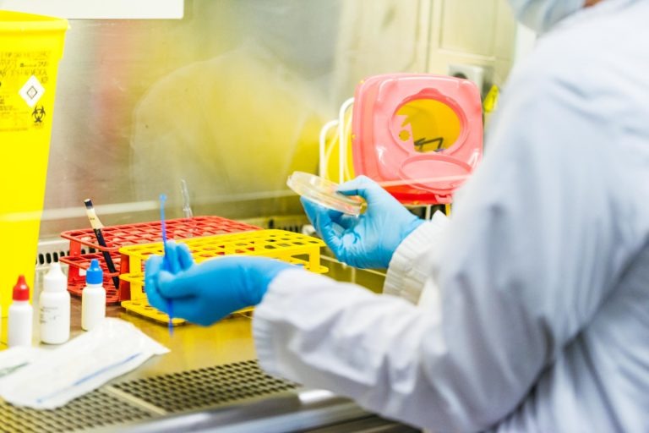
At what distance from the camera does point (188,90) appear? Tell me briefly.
Estimated at 2.12 metres.

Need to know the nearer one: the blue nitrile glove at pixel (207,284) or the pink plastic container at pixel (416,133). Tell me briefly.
The blue nitrile glove is closest.

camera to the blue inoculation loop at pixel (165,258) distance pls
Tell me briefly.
1.64 metres.

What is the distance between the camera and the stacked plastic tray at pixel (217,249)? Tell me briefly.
It's roughly 1.87 metres from the lens.

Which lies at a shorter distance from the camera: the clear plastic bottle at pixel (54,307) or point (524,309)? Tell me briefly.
Point (524,309), it seems.

